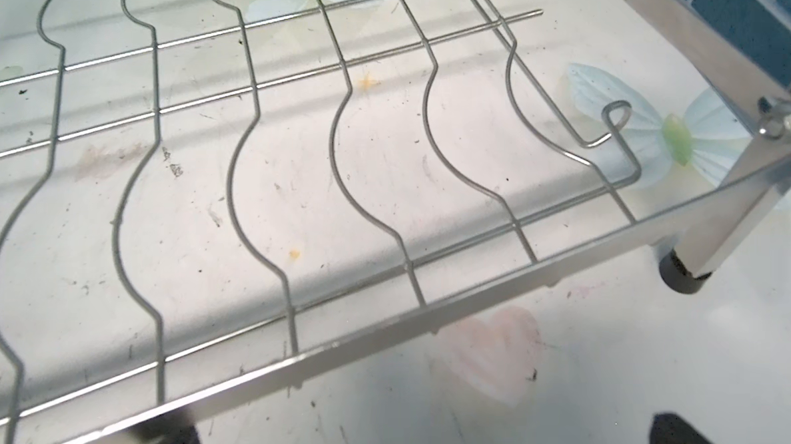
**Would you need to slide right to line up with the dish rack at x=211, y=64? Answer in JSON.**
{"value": false}

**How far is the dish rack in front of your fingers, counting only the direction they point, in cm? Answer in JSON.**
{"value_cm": 18.5}

